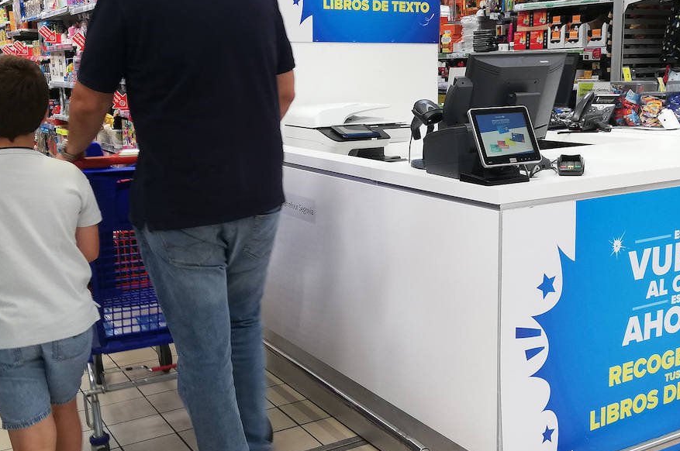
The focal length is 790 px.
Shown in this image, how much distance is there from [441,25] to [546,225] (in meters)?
5.52

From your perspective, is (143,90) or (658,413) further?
(658,413)

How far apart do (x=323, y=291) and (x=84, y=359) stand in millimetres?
1210

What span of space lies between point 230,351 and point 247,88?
792mm

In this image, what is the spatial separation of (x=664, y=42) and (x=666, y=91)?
4.72 feet

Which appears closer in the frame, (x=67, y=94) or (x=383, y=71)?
(x=383, y=71)

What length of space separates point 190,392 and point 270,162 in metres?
0.72

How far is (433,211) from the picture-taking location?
2.42m

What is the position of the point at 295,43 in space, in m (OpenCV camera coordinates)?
(-0.21, -0.86, 3.74)

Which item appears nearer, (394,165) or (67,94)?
(394,165)

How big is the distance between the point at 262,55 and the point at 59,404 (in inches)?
43.1

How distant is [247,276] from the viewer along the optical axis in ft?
7.80

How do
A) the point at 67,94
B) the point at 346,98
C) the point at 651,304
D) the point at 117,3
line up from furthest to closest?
the point at 67,94, the point at 346,98, the point at 651,304, the point at 117,3

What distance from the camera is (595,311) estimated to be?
240 centimetres

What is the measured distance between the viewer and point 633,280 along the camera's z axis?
246 cm

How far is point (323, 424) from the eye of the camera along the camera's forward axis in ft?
10.4

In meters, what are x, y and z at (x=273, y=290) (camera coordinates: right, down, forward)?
(-0.30, 0.30, 3.63)

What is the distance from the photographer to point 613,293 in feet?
7.95

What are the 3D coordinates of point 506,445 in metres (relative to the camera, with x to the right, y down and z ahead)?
(0.49, 0.65, 2.29)

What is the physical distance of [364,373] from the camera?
9.60 ft

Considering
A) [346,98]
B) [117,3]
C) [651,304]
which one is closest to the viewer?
[117,3]

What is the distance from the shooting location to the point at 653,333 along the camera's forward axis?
2542mm

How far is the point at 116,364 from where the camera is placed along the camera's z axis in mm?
3907
